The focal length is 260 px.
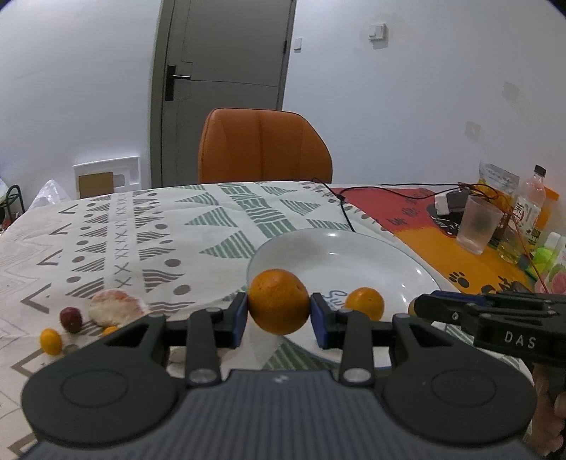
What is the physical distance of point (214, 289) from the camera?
265 millimetres

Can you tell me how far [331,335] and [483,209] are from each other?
0.474 metres

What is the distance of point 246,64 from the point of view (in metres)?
1.440

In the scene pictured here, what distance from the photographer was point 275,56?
1.488m

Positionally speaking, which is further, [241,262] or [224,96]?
[224,96]

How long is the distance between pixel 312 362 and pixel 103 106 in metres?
1.701

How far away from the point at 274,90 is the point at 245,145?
1109 mm

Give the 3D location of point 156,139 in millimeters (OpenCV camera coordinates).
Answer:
(-775, -603, 1429)

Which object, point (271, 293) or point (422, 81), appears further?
point (422, 81)

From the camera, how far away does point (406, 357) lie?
6.6cm

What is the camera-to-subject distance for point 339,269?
1.021 ft

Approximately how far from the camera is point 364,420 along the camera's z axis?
0.141ft

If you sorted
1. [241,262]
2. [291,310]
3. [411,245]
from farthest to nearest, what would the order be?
[411,245] > [241,262] > [291,310]

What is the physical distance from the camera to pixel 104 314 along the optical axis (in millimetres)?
195

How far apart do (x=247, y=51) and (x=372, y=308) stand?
1.754 meters

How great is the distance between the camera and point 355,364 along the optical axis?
6.4 cm

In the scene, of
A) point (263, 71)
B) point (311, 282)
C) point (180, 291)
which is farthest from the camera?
point (263, 71)

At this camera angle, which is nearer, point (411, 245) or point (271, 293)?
point (271, 293)

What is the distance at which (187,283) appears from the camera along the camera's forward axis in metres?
0.267

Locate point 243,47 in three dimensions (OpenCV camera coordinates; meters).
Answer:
(-0.242, -1.221, 1.368)

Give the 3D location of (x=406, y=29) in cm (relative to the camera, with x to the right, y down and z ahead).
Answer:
(50.7, -83.2, 71.7)

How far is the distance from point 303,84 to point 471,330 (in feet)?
5.414

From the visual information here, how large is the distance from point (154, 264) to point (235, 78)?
159.0 cm
